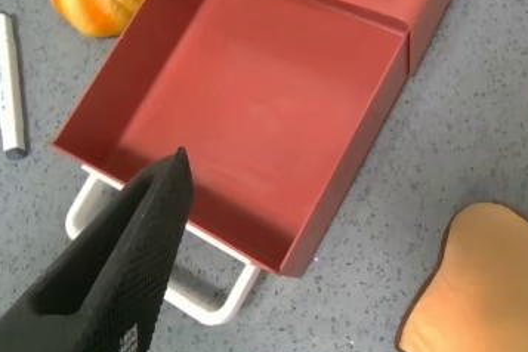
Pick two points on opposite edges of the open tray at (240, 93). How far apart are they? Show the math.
Real size ≈ 20.5 cm
Edges: (139, 9), (376, 139)
Size in pixels = sqrt((376 - 139)^2 + (139 - 9)^2) = 270 px
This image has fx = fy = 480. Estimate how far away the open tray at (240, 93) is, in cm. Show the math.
Depth = focal length * real size / size in pixels = 480 * 20.5 / 270 = 36.4 cm
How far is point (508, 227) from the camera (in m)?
0.312
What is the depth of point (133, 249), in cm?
9.3
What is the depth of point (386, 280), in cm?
33.5
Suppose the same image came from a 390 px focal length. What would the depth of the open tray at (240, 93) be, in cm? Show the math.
Depth = focal length * real size / size in pixels = 390 * 20.5 / 270 = 29.6 cm
